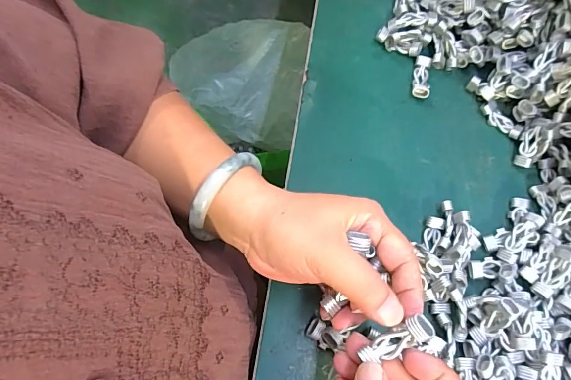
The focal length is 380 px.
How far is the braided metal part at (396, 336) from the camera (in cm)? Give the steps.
Edges: (357, 351), (435, 331)
Physical size ≈ 4.4 cm
Size in the image = √((435 − 357)² + (351 − 331)²) = 81 px
Depth = focal length × physical size / size in the image = 380 × 4.4 / 81 = 20.6 cm
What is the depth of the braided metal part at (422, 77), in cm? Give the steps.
Edges: (422, 55), (420, 99)
Physical size ≈ 4.2 cm
Size in the image = √((422 − 420)² + (99 − 55)²) = 44 px
Depth = focal length × physical size / size in the image = 380 × 4.2 / 44 = 36.3 cm
